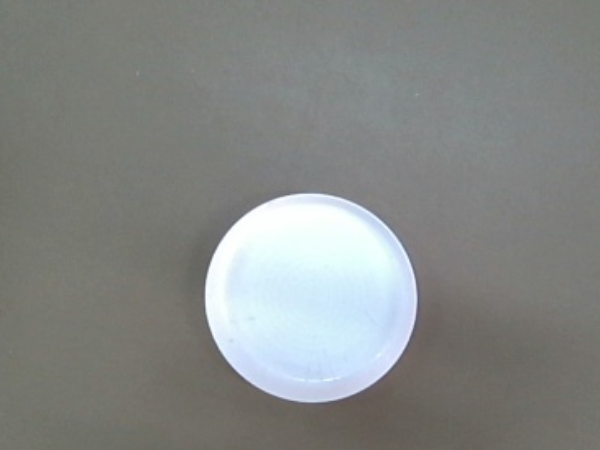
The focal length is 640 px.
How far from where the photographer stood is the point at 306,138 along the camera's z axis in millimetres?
561

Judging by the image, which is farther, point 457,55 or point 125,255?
point 125,255

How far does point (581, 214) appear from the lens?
1.761 feet

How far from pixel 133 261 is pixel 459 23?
1.148 feet

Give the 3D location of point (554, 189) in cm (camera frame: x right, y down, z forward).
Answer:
(21.7, -3.0, 53.8)

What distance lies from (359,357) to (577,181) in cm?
24.1

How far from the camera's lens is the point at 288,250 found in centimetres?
55.9

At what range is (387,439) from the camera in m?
0.567

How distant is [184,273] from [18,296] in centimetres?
16.2

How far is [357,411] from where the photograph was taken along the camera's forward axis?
0.568 metres

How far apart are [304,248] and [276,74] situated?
5.93 inches

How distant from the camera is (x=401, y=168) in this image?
552 millimetres

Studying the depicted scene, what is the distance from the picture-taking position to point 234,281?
56.5 cm

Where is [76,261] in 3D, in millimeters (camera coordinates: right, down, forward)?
(-205, 35, 592)

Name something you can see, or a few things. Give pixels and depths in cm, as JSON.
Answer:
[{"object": "white plate", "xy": [309, 298], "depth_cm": 56.0}]

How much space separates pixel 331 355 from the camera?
1.842ft
